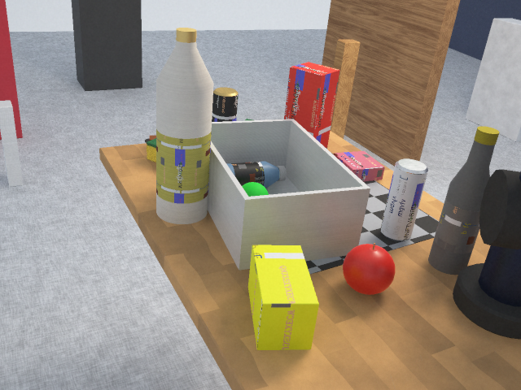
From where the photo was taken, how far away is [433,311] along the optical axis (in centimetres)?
75.1

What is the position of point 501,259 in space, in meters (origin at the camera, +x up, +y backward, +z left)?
(-0.086, -0.708, -0.320)

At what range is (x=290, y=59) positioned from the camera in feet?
15.551

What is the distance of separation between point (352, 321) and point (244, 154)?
438 millimetres

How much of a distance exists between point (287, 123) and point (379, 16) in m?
1.978

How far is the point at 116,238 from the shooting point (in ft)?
6.565

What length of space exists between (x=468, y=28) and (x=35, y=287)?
524.8 centimetres

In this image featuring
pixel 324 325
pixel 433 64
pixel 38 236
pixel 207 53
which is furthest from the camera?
pixel 207 53

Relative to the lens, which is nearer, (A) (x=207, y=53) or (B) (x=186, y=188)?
(B) (x=186, y=188)

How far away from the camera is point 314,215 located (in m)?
0.794

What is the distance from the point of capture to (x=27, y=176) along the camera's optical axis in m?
2.368

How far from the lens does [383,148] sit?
113.96 inches

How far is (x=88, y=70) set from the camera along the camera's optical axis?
3.418m

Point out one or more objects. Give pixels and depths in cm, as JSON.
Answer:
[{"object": "box", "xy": [312, 98], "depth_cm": 106.1}]

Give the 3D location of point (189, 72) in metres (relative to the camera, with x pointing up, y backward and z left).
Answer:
(0.181, -0.789, 0.105)

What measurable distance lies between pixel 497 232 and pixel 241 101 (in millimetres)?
3004

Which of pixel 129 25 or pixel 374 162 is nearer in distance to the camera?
pixel 374 162

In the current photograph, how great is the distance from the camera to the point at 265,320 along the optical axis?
63.2cm
